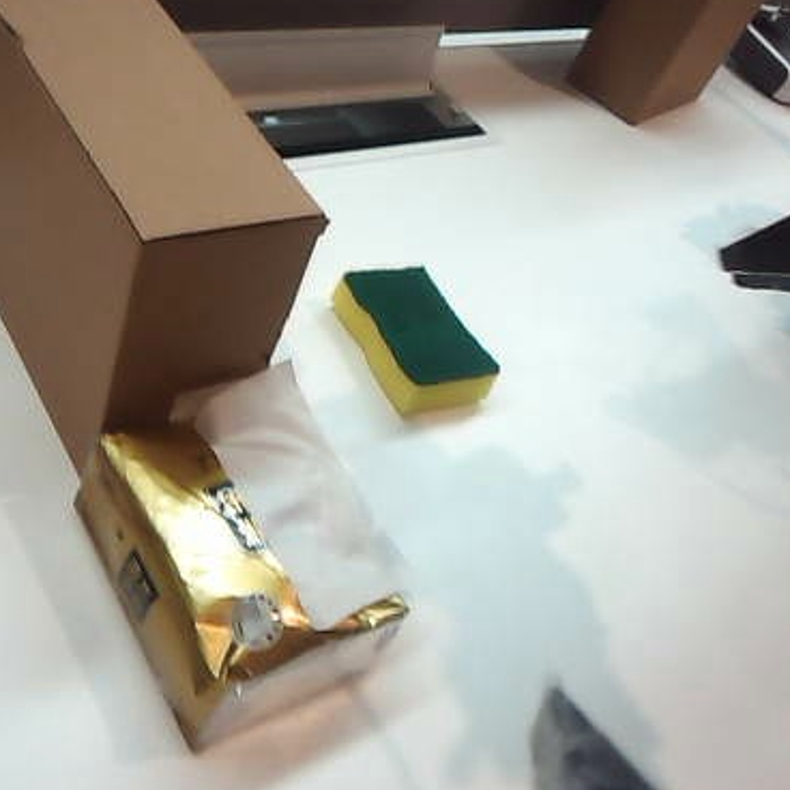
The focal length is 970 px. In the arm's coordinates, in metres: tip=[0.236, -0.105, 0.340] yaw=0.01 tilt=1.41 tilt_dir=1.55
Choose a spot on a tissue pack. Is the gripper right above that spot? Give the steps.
Tissue pack: at (226, 578)
Spot straight below the gripper: below the picture
Gap right in the picture ≈ 0.037 m
Gap up in the picture ≈ 0.209 m
Picture right, in the arm's axes = (cos(yaw), sin(yaw)) = (cos(0.01), sin(0.01)) = (1.000, 0.010)
Picture up, in the arm's axes = (-sin(yaw), cos(yaw)) = (-0.010, 1.000)
Move = gap right × picture right + gap up × picture up = 0.037 × (1.000, 0.010) + 0.209 × (-0.010, 1.000) = (0.035, 0.209) m
Goal = tip + move = (0.236, -0.105) + (0.035, 0.209) = (0.271, 0.104) m
Distance to move = √(0.035² + 0.209²) = 0.212 m
Lined up (within 0.02 m)? 0.212 ≥ 0.02, so no
